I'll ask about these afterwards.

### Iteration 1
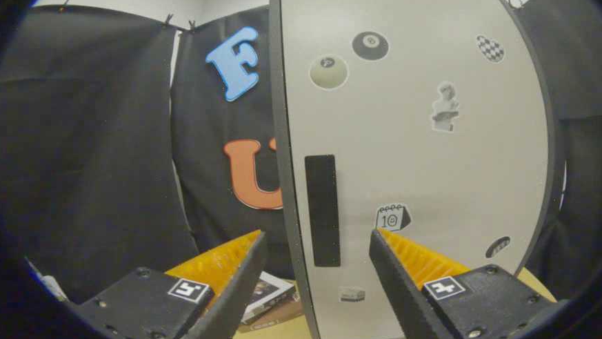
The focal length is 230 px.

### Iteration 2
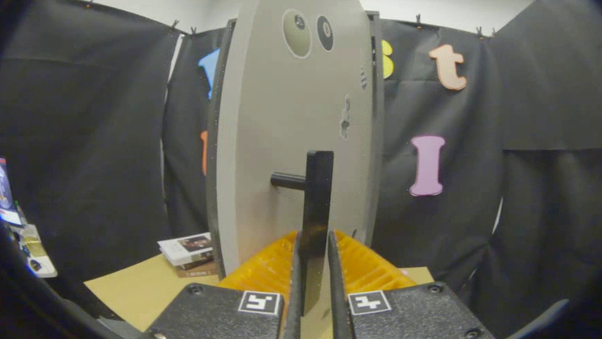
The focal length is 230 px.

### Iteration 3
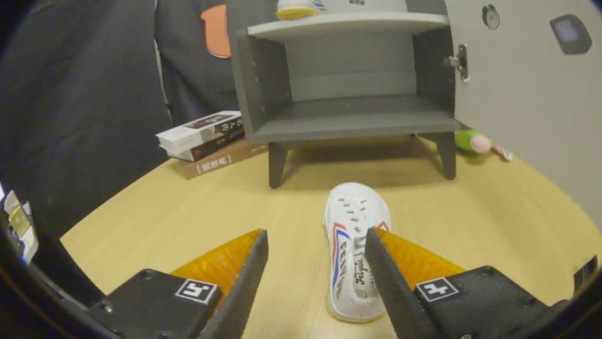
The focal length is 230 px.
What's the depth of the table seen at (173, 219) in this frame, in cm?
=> About 35.8cm
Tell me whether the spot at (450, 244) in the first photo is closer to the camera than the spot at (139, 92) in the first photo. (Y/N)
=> Y
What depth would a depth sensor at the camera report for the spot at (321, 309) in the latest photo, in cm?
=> About 18.0cm
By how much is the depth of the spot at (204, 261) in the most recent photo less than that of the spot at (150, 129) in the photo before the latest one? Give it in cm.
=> 99.6cm
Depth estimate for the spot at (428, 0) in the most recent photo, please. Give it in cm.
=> About 27.9cm
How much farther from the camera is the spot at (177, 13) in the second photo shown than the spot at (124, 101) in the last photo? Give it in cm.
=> 39.6cm
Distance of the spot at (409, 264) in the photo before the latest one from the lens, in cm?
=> About 105.2cm
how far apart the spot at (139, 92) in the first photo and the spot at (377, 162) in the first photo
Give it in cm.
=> About 123.8cm
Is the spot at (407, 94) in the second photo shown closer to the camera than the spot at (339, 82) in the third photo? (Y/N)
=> N
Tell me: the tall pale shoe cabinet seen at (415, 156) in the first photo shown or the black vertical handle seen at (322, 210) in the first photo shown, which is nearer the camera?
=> The tall pale shoe cabinet
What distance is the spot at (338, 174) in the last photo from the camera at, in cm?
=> About 44.9cm
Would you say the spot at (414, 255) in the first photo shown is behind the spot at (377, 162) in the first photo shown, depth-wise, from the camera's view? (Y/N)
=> N
